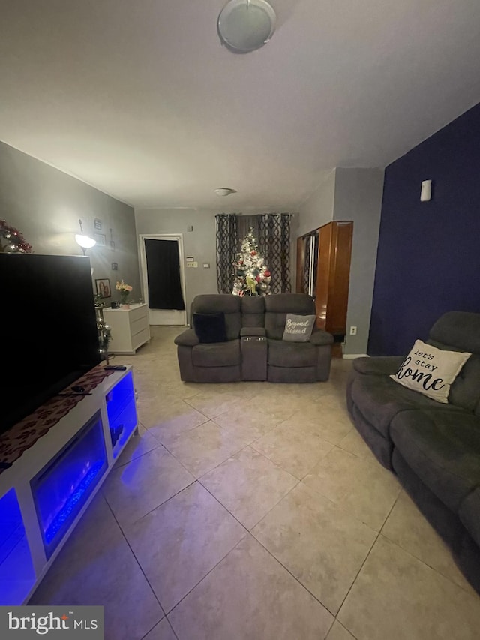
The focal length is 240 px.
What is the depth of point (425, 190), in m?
2.275
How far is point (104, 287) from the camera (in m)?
3.795
